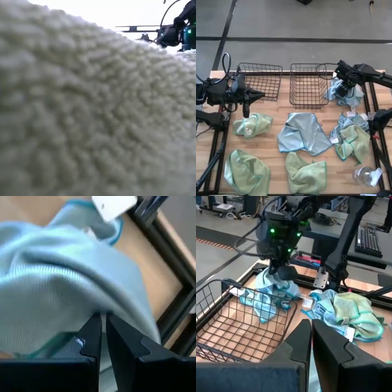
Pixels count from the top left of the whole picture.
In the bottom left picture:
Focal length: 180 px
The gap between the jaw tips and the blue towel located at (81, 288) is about 2.8 centimetres.
